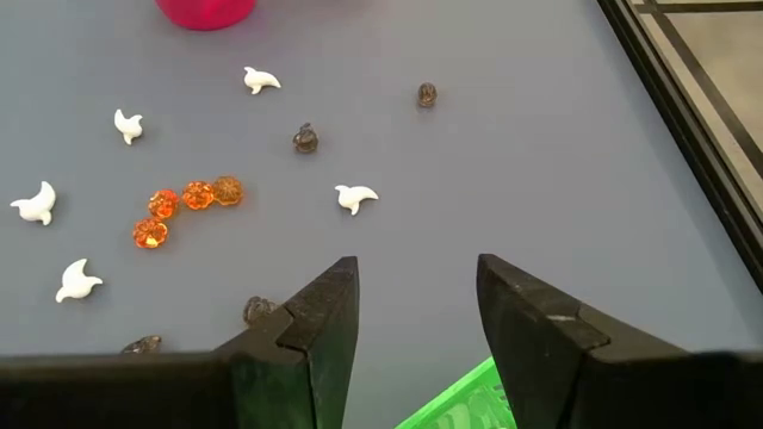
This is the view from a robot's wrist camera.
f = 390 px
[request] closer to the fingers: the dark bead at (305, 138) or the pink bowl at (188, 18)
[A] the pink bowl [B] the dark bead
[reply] B
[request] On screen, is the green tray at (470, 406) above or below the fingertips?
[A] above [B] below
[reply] B
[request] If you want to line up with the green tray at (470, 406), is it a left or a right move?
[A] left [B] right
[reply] B
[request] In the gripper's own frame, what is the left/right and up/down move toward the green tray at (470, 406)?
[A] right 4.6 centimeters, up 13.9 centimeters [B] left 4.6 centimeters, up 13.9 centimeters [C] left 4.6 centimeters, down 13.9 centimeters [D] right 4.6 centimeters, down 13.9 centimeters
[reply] D
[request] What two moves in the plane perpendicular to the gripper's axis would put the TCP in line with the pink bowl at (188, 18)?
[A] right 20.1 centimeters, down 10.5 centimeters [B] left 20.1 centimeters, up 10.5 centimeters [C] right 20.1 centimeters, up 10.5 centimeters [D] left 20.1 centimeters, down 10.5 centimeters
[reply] B
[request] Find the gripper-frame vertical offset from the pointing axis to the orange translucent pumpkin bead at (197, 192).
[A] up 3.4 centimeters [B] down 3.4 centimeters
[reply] B
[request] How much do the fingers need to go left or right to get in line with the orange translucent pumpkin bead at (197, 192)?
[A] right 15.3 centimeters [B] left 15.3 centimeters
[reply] B
